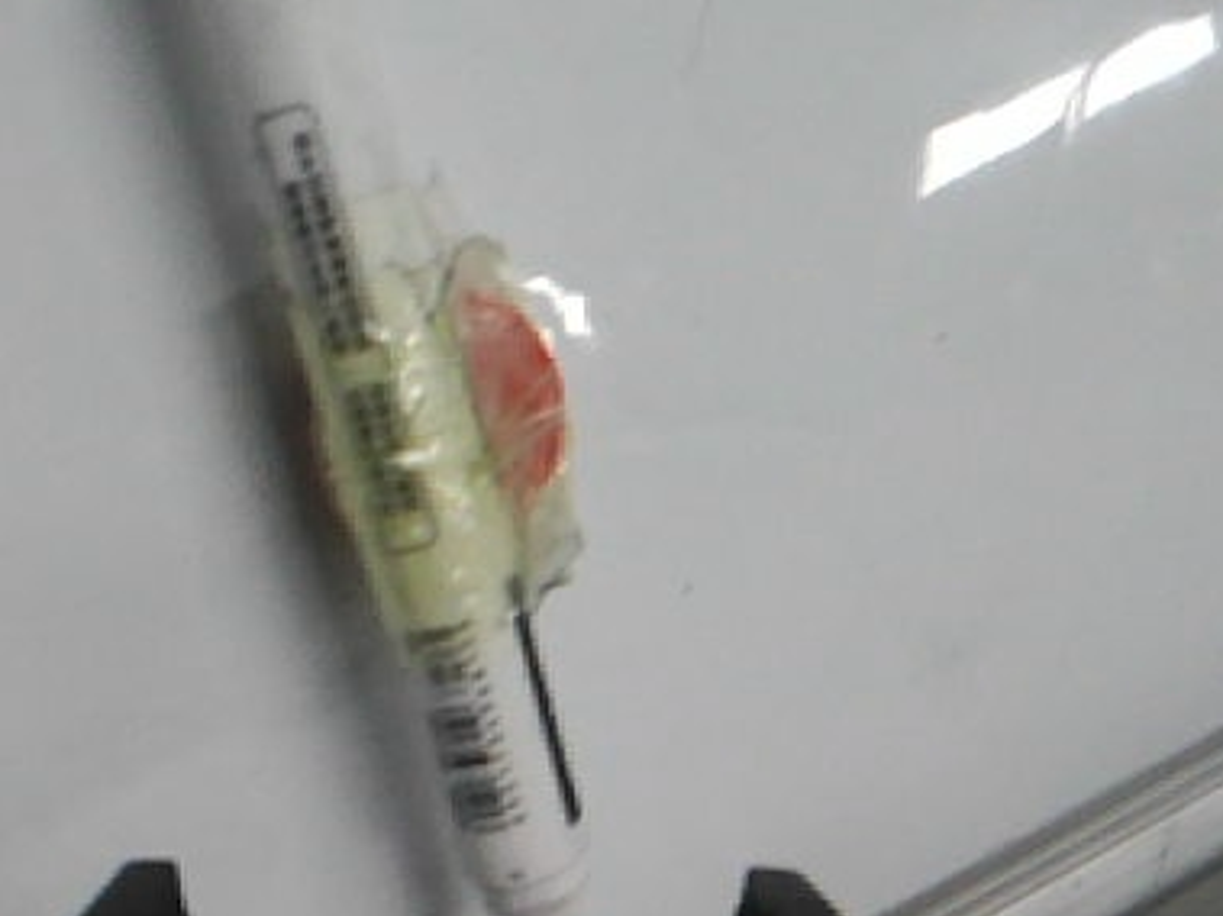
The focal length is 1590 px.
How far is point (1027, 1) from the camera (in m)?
0.197
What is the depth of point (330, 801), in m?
0.182
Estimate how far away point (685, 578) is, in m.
0.193
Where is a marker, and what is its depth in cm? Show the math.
Location: (421, 349)
Opposite edges: (326, 454), (558, 386)
Span in pixels = √((558 − 326)² + (454 − 386)²) = 242 px
Physical span ≈ 2.6 cm
Distance from the camera = focal length × physical span / span in pixels = 1590 × 2.6 / 242 = 17.1 cm
